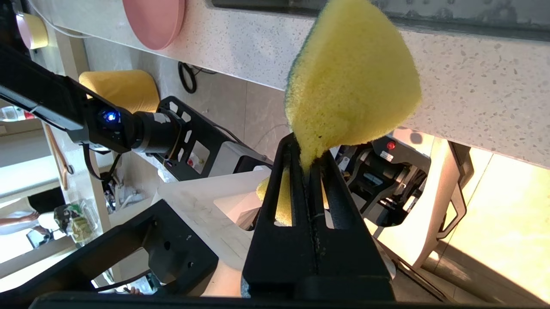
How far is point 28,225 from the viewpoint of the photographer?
3208 mm

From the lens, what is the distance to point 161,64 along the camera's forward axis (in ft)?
7.008

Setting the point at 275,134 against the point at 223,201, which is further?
the point at 275,134

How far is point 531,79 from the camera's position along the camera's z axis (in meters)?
0.231

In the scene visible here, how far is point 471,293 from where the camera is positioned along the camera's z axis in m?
1.127

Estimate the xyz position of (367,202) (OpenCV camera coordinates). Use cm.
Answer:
(31.5, 16.6, 95.2)

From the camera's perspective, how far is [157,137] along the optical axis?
560 millimetres

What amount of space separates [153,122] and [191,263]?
0.391 meters

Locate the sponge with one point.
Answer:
[352, 77]

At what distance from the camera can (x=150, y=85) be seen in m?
2.217

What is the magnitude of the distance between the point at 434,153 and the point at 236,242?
2.612ft

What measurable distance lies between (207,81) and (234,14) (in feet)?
4.999

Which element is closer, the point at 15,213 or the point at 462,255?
the point at 462,255

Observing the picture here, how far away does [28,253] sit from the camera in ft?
9.926

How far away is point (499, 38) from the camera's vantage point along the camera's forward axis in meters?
0.238

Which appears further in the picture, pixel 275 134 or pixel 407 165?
pixel 275 134

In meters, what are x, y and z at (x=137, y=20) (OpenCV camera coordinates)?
(-0.280, -0.272, 0.555)

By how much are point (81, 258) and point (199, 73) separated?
180.5cm
